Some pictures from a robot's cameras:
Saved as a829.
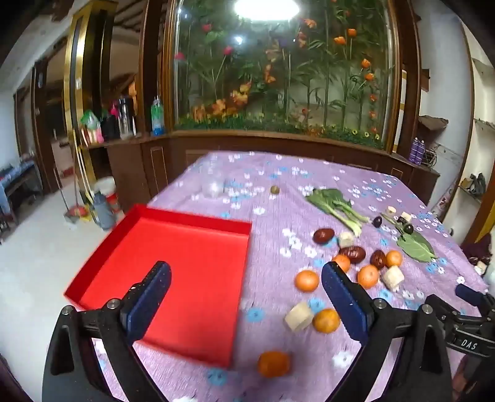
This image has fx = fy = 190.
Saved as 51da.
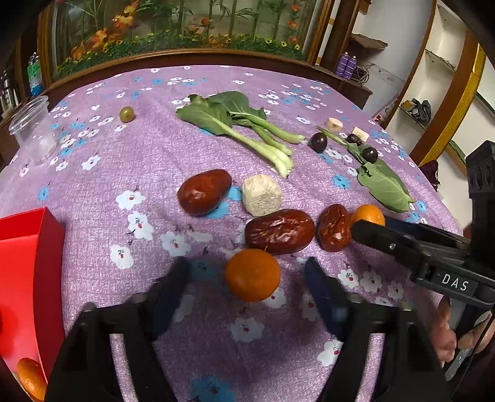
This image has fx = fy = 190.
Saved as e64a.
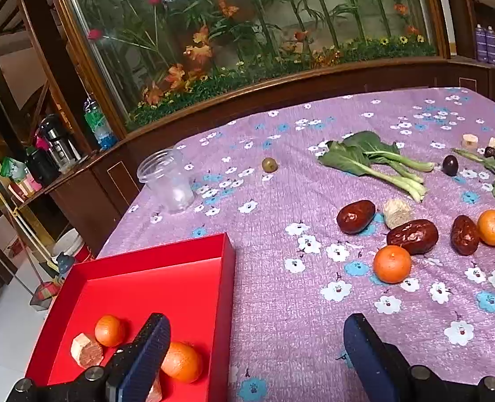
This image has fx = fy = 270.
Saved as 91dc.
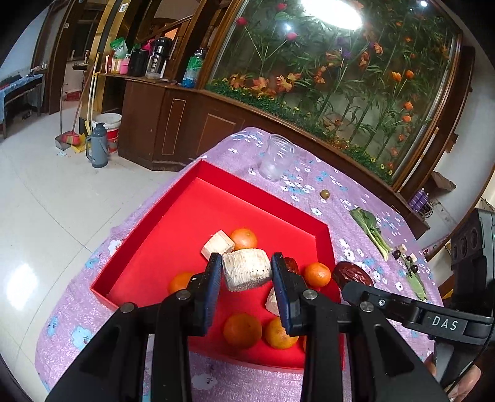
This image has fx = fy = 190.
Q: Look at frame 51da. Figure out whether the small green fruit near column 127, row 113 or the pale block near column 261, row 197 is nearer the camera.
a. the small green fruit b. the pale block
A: b. the pale block
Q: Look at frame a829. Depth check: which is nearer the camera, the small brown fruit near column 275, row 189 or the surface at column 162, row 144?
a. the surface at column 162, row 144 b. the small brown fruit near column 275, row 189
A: b. the small brown fruit near column 275, row 189
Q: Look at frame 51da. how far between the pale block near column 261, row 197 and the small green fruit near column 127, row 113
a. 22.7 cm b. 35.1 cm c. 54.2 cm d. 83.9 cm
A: a. 22.7 cm
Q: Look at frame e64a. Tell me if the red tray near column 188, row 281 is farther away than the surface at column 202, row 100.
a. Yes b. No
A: b. No
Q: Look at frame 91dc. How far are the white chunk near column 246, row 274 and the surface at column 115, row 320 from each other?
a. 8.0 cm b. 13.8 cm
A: a. 8.0 cm
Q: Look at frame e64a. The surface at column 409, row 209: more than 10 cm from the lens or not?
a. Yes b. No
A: a. Yes
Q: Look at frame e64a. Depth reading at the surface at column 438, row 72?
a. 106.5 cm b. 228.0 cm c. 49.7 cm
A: a. 106.5 cm
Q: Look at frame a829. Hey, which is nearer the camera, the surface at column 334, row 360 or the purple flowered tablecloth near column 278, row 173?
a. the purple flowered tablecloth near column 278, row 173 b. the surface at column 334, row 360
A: b. the surface at column 334, row 360
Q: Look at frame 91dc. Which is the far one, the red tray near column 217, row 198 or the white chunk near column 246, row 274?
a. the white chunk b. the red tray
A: b. the red tray
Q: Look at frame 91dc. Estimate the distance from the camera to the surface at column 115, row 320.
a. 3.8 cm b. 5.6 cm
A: b. 5.6 cm
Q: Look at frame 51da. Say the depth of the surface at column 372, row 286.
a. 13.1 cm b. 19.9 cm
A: a. 13.1 cm
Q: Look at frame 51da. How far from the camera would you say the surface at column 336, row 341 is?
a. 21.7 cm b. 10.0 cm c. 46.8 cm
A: b. 10.0 cm
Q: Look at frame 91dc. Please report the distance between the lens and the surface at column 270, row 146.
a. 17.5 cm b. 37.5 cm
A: b. 37.5 cm
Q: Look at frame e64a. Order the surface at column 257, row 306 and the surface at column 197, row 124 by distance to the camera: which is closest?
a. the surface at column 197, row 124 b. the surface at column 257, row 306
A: b. the surface at column 257, row 306
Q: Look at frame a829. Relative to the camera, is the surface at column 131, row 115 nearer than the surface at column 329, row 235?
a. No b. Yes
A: a. No
